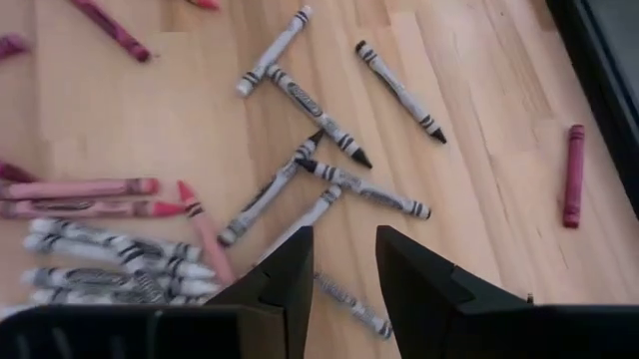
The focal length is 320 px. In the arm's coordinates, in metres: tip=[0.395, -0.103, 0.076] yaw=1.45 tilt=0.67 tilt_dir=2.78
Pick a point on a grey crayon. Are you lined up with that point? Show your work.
Grey crayon: pixel (366, 54)
Going straight down, the gripper lands at: (309, 252)
Error right in the picture ≈ 0.038 m
Error up in the picture ≈ 0.136 m
Picture right, in the arm's axes = (cos(yaw), sin(yaw)) = (cos(1.45), sin(1.45)) = (0.121, 0.993)
Picture up, in the arm's axes = (-sin(yaw), cos(yaw)) = (-0.993, 0.121)
Move = error right × picture right + error up × picture up = 0.038 × (0.121, 0.993) + 0.136 × (-0.993, 0.121) = (-0.130, 0.054) m
New position = tip + move = (0.395, -0.103) + (-0.130, 0.054) = (0.265, -0.049) m
Distance to move = √((-0.130)² + 0.054²) = 0.141 m
Lined up (within 0.02 m)? 0.141 ≥ 0.02, so no
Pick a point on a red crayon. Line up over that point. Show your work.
Red crayon: pixel (577, 133)
Going straight down, the gripper lands at: (309, 252)
Error right in the picture ≈ 0.206 m
Error up in the picture ≈ 0.092 m
Picture right, in the arm's axes = (cos(yaw), sin(yaw)) = (cos(1.45), sin(1.45)) = (0.121, 0.993)
Picture up, in the arm's axes = (-sin(yaw), cos(yaw)) = (-0.993, 0.121)
Move = error right × picture right + error up × picture up = 0.206 × (0.121, 0.993) + 0.092 × (-0.993, 0.121) = (-0.066, 0.216) m
New position = tip + move = (0.395, -0.103) + (-0.066, 0.216) = (0.329, 0.113) m
Distance to move = √((-0.066)² + 0.216²) = 0.226 m
Lined up to begin with (within 0.02 m)? 0.226 ≥ 0.02, so no
